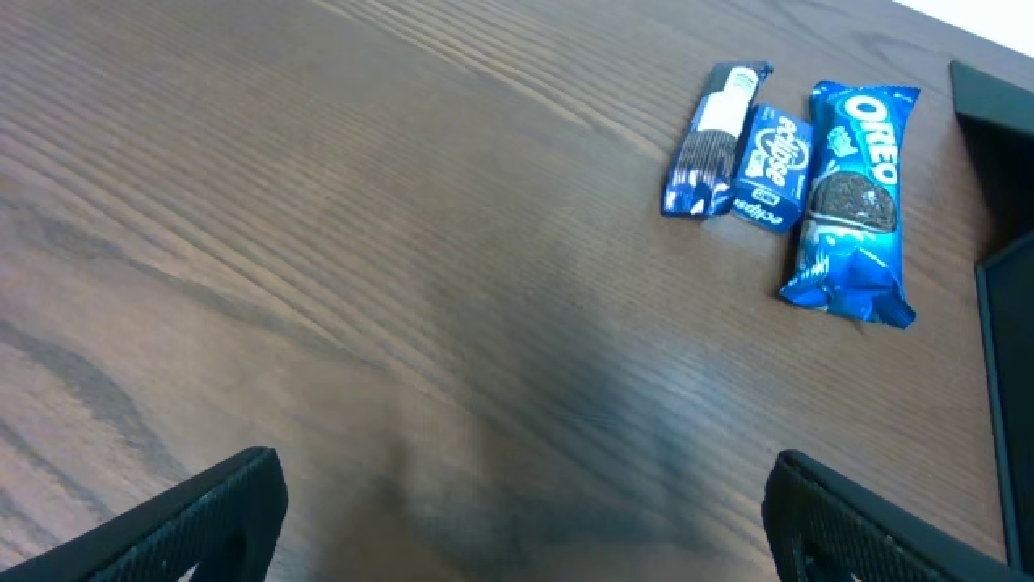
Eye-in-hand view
**Question:** how far and which way, in camera directions (left/right, up/down, forward/back), is the Oreo packet @ <845, 283> from the bar packet @ <698, 191>?
(a) 56 millimeters left, then 46 millimeters down, then 28 millimeters back (b) 56 millimeters right, then 46 millimeters up, then 28 millimeters back (c) 56 millimeters left, then 46 millimeters up, then 28 millimeters back (d) 56 millimeters right, then 46 millimeters down, then 28 millimeters back
**Answer:** (d)

**Question:** In this gripper camera view, is the blue Eclipse gum pack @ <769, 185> narrow enough to fit between fingers that open to 20 millimeters?
(a) Yes (b) No
**Answer:** (b)

**Question:** Given the blue Eclipse gum pack, is the Oreo packet @ <845, 283> down or up from it in the picture?
(a) down (b) up
**Answer:** (a)

**Question:** which way would the blue Eclipse gum pack have to go, left or right, to be in the middle of the frame horizontally?
(a) right (b) left
**Answer:** (b)

